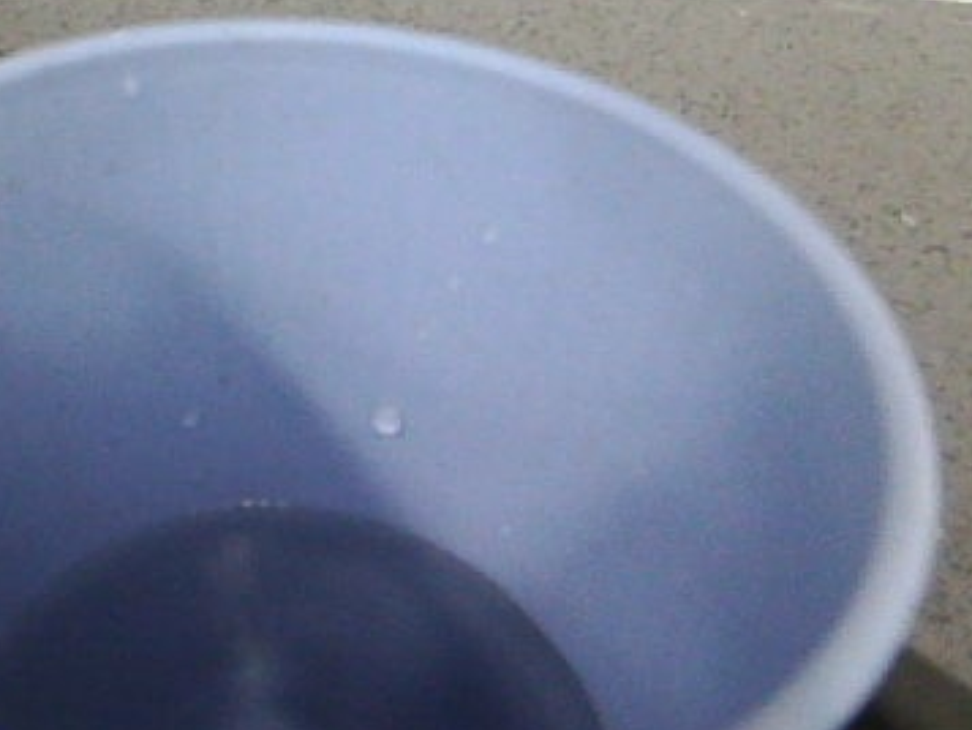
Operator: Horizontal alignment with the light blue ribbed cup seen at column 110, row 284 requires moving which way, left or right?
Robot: Confirmed: left.
